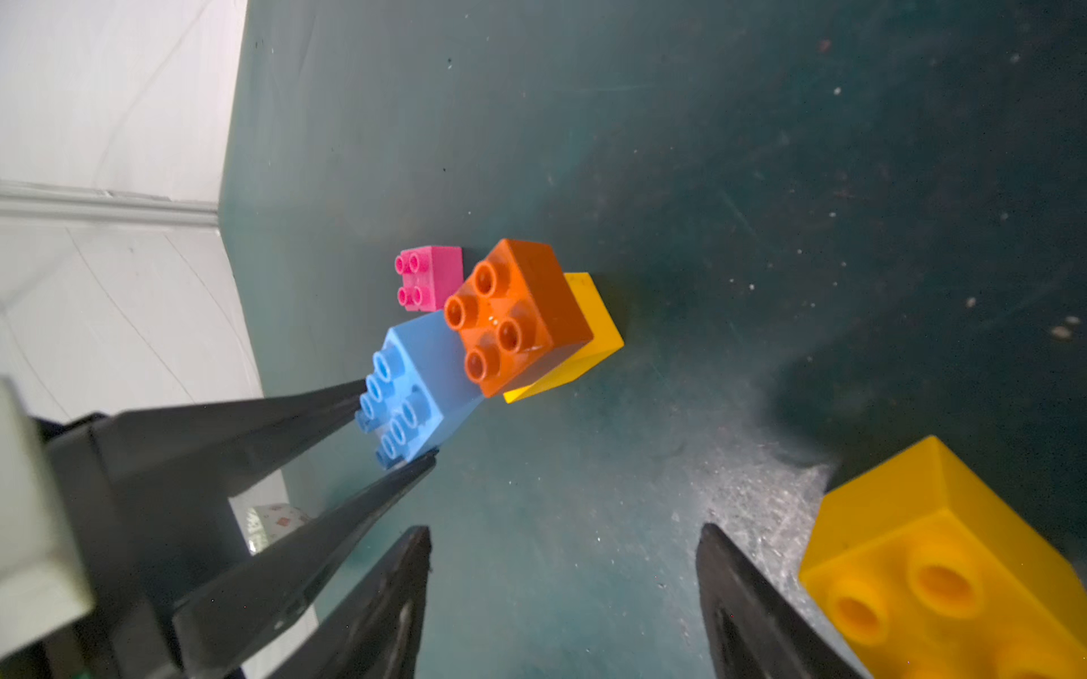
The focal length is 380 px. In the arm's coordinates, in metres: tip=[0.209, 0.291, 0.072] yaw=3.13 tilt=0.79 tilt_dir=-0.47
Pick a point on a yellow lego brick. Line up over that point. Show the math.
Yellow lego brick: pixel (945, 590)
Going straight down, the gripper lands at: (669, 461)
Offset right in the picture ≈ 0.068 m
Offset up in the picture ≈ 0.013 m (as if seen from straight overhead; perspective puts the point's pixel below the landing spot)
Picture right, in the arm's axes = (cos(yaw), sin(yaw)) = (cos(3.13), sin(3.13)) = (-1.000, 0.012)
Picture up, in the arm's axes = (-sin(yaw), cos(yaw)) = (-0.012, -1.000)
Move = offset right * picture right + offset up * picture up = 0.068 * (-1.000, 0.012) + 0.013 * (-0.012, -1.000) = (-0.068, -0.012) m
New position = tip + move = (0.209, 0.291) + (-0.068, -0.012) = (0.141, 0.279) m
Length of the move = sqrt((-0.068)^2 + (-0.012)^2) = 0.069 m
Lined up before moving (within 0.02 m)? 0.069 >= 0.02, so no
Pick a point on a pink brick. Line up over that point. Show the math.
Pink brick: pixel (432, 267)
Going straight down, the gripper lands at: (669, 461)
Offset right in the picture ≈ -0.124 m
Offset up in the picture ≈ 0.067 m
Picture right, in the arm's axes = (cos(yaw), sin(yaw)) = (cos(3.13), sin(3.13)) = (-1.000, 0.012)
Picture up, in the arm's axes = (-sin(yaw), cos(yaw)) = (-0.012, -1.000)
Move = offset right * picture right + offset up * picture up = -0.124 * (-1.000, 0.012) + 0.067 * (-0.012, -1.000) = (0.123, -0.068) m
New position = tip + move = (0.209, 0.291) + (0.123, -0.068) = (0.332, 0.223) m
Length of the move = sqrt(0.123^2 + (-0.068)^2) = 0.141 m
Lined up before moving (within 0.02 m)? 0.141 >= 0.02, so no
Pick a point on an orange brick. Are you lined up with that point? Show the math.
Orange brick: pixel (515, 314)
Going straight down, the gripper lands at: (669, 461)
Offset right in the picture ≈ -0.019 m
Offset up in the picture ≈ 0.053 m
Picture right, in the arm's axes = (cos(yaw), sin(yaw)) = (cos(3.13), sin(3.13)) = (-1.000, 0.012)
Picture up, in the arm's axes = (-sin(yaw), cos(yaw)) = (-0.012, -1.000)
Move = offset right * picture right + offset up * picture up = -0.019 * (-1.000, 0.012) + 0.053 * (-0.012, -1.000) = (0.018, -0.053) m
New position = tip + move = (0.209, 0.291) + (0.018, -0.053) = (0.227, 0.238) m
Length of the move = sqrt(0.018^2 + (-0.053)^2) = 0.056 m
Lined up (within 0.02 m)? 0.056 >= 0.02, so no
